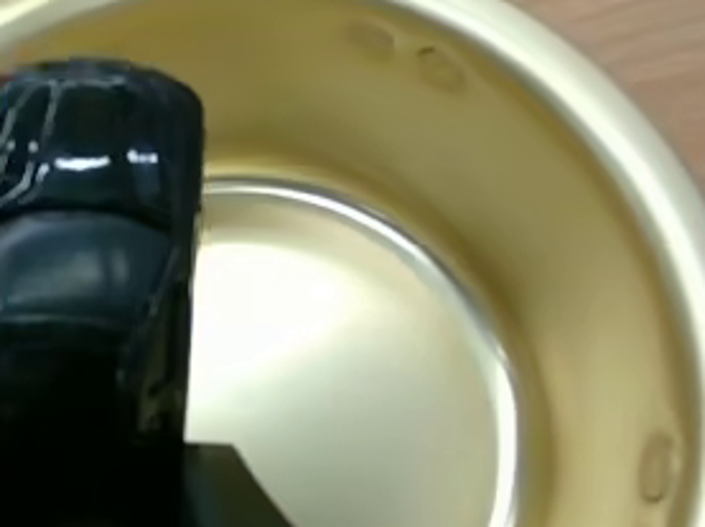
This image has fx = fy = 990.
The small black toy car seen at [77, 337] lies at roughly 4.0 inches from the camera.
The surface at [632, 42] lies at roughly 10.4 inches from the camera.
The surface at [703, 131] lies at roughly 10.1 inches from the camera.
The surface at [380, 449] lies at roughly 8.6 inches from the camera.
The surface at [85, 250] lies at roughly 4.1 inches from the camera.
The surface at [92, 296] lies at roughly 4.0 inches from the camera.
